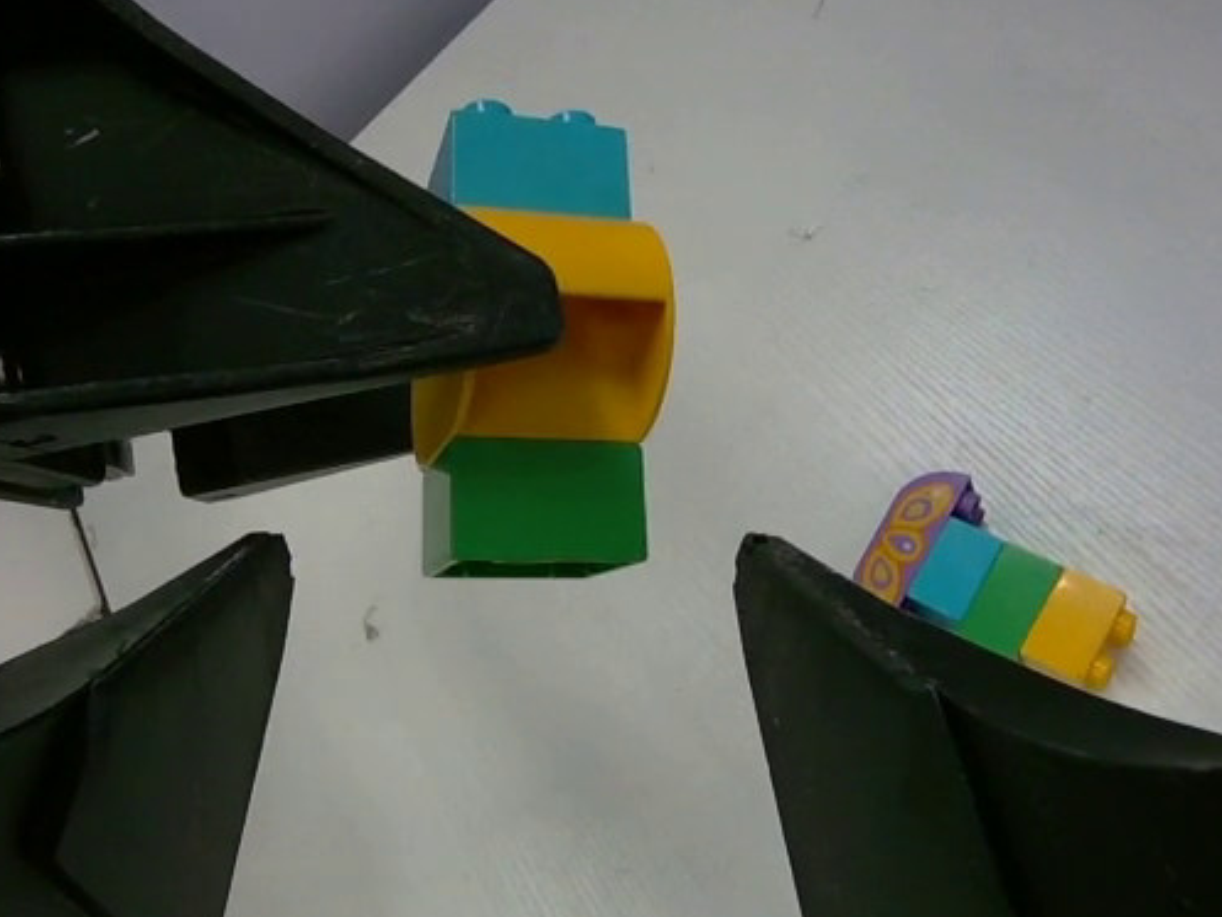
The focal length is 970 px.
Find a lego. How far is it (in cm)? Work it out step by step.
Location: (1087, 620)
Opposite edges: (1040, 610), (1117, 649)
Apparent size = sqrt((1117 - 1040)^2 + (649 - 610)^2) = 86 px
True size ≈ 2.6 cm
Distance from the camera = focal length * true size / apparent size = 970 * 2.6 / 86 = 29.3 cm
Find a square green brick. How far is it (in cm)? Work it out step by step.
Location: (512, 507)
Opposite edges: (424, 507), (645, 507)
Apparent size = 645 - 424 = 221 px
True size ≈ 3.7 cm
Distance from the camera = focal length * true size / apparent size = 970 * 3.7 / 221 = 16.2 cm
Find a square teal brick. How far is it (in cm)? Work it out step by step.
Location: (502, 158)
Opposite edges: (441, 150), (627, 166)
Apparent size = sqrt((627 - 441)^2 + (166 - 150)^2) = 187 px
True size ≈ 3.2 cm
Distance from the camera = focal length * true size / apparent size = 970 * 3.2 / 187 = 16.6 cm
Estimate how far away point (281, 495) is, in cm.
52.9
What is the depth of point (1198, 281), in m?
0.350
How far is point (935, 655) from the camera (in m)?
0.093
